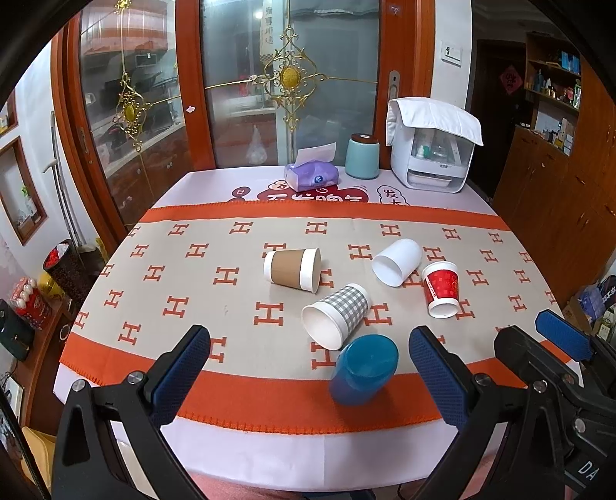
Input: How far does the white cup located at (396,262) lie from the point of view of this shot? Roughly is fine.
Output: About 38 centimeters
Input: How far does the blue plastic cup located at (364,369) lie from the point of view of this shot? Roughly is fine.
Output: About 21 centimeters
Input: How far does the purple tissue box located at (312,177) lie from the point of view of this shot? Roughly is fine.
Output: About 64 centimeters
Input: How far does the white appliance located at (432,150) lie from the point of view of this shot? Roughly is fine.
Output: About 60 centimeters
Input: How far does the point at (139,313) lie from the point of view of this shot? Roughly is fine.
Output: About 36 centimeters
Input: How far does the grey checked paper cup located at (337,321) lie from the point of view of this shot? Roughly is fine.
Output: About 29 centimeters
